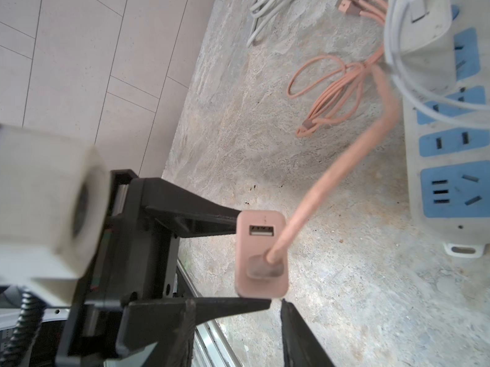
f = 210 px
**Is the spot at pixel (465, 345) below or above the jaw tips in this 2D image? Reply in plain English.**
In the 2D image, the spot at pixel (465, 345) is below the jaw tips.

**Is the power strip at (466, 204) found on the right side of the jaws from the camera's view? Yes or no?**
yes

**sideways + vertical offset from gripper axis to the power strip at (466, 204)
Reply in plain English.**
To center the power strip at (466, 204) on the tool axis, the gripper moves 152 mm right and 22 mm up.

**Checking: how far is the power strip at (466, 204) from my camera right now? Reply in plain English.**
Seen from the camera, the power strip at (466, 204) lies at a depth of 136 mm.

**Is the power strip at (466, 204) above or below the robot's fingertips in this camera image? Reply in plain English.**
In the camera image, the power strip at (466, 204) is above the robot's fingertips.

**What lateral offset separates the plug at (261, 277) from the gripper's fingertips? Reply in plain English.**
Measured sideways from the fingers, the position of the plug at (261, 277) is 12 mm right.

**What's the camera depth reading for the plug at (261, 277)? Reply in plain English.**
Seen from the camera, the plug at (261, 277) lies at a depth of 95 mm.

